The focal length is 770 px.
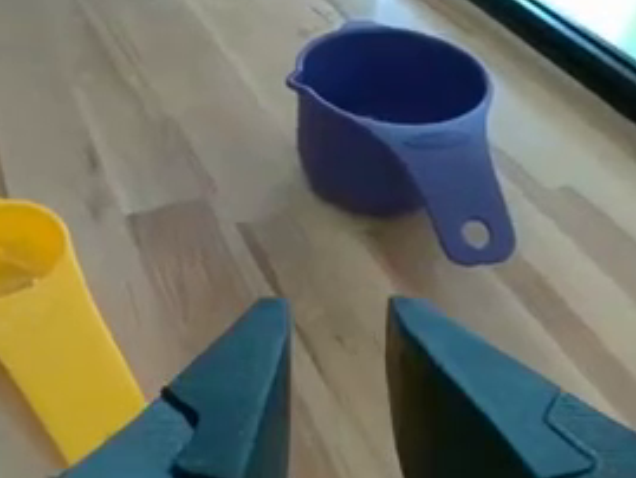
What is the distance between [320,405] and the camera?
0.267 meters

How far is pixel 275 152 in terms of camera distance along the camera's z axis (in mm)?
374

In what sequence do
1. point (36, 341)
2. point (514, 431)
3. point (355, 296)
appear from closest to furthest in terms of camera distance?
point (514, 431), point (36, 341), point (355, 296)

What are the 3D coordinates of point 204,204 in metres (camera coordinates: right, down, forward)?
(-0.051, -0.016, 0.340)

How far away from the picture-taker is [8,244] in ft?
0.963

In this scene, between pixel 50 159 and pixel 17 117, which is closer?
pixel 50 159

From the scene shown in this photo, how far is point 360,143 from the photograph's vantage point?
12.13 inches

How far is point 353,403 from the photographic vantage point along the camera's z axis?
0.884 feet

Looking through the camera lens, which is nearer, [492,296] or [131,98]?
[492,296]

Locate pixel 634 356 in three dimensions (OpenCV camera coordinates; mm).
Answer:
(119, 44, 298)

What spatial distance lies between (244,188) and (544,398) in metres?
0.283

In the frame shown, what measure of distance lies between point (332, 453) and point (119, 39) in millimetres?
296

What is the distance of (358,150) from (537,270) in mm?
92

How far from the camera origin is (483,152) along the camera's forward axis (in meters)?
0.298

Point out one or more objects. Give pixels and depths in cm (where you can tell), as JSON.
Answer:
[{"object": "purple cup", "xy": [384, 117]}, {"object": "yellow cup", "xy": [5, 270], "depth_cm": 29.0}]

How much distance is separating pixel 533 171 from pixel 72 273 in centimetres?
22.6

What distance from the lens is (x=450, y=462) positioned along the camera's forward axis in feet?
0.267

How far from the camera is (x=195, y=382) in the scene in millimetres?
77
